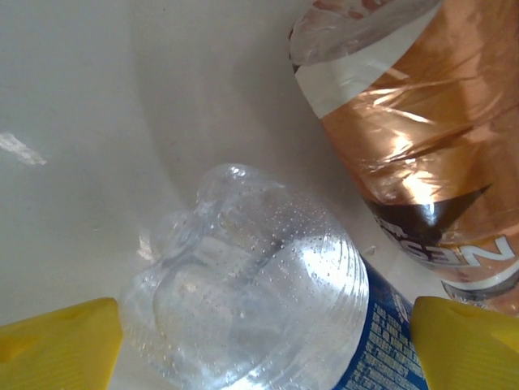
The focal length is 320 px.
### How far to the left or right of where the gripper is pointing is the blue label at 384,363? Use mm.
Right: 32mm.

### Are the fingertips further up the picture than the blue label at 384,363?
Yes.

